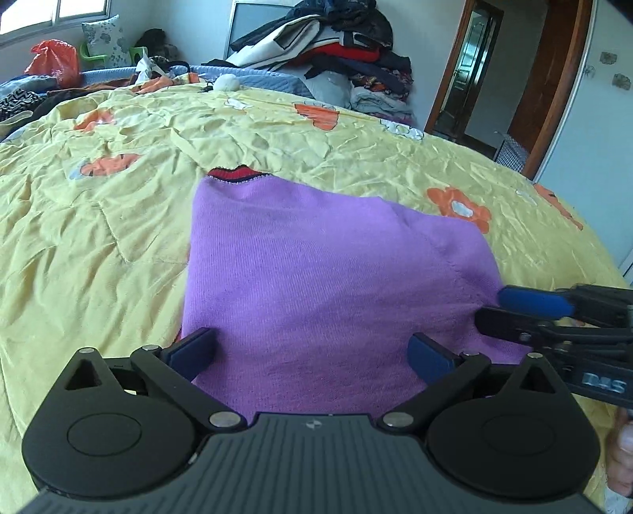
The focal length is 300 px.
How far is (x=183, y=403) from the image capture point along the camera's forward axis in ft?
0.21

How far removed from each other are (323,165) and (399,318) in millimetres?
246

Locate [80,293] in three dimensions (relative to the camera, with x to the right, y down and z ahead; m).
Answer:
(-0.160, 0.018, 0.156)

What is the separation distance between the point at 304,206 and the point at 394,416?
0.21m

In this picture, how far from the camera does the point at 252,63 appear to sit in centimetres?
153.7

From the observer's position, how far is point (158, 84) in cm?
53.8

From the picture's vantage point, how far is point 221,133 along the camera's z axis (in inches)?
14.34

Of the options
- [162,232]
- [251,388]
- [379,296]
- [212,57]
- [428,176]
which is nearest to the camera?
[251,388]

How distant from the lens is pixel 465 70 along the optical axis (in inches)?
115.40

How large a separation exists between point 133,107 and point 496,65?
3987mm

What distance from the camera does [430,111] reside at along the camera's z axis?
197.8 centimetres

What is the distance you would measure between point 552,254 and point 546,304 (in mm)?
270

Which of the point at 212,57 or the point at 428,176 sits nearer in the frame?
the point at 428,176

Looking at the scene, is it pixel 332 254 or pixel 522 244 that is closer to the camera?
pixel 332 254

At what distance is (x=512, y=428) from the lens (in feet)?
0.16

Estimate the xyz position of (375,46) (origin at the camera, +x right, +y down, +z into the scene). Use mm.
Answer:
(373, -1341, 1405)

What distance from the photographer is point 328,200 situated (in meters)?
0.26

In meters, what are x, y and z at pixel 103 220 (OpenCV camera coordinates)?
(-0.181, -0.039, 0.205)

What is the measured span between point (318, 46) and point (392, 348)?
1876 mm

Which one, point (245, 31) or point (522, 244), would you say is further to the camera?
point (245, 31)

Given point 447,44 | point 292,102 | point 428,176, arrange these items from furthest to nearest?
point 447,44 → point 292,102 → point 428,176

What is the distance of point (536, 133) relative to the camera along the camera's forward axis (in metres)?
1.56

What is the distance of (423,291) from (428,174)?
29.3cm
